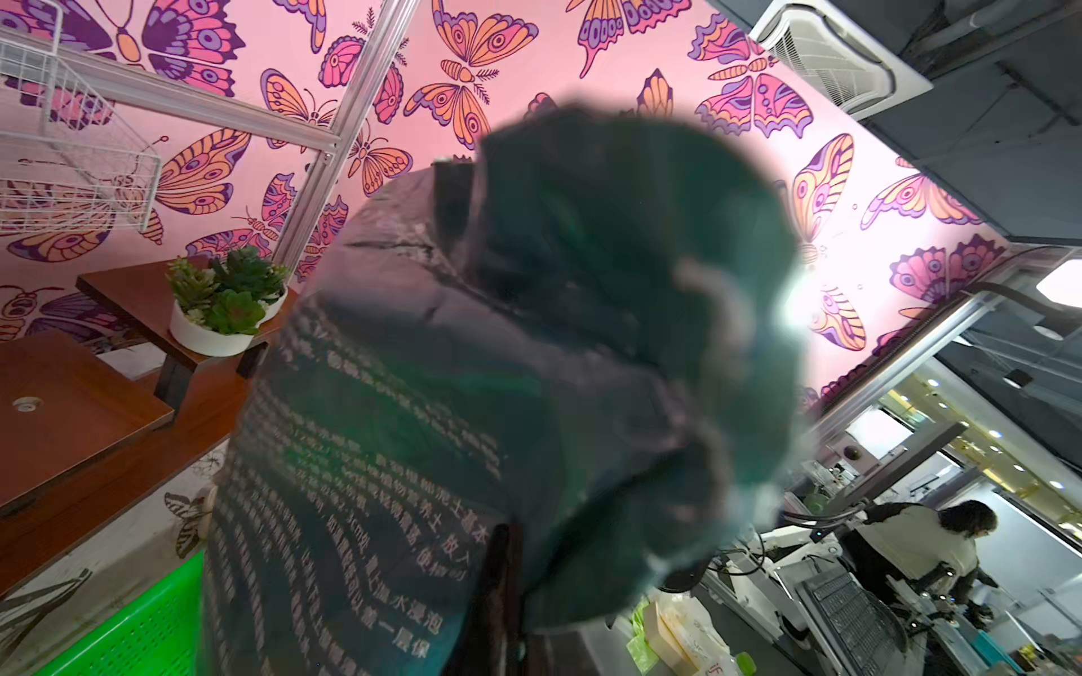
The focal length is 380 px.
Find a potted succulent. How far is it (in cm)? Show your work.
Pixel: (227, 297)
Edge pixels: (226, 257), (231, 354)
Span in the image = sqrt((231 - 226)^2 + (354 - 257)^2) = 97 px
True span ≈ 11.2 cm
Depth = focal length * true span / span in the image = 380 * 11.2 / 97 = 43.9 cm
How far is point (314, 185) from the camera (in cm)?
76.1
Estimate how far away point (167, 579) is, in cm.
38.0
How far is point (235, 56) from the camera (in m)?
0.519
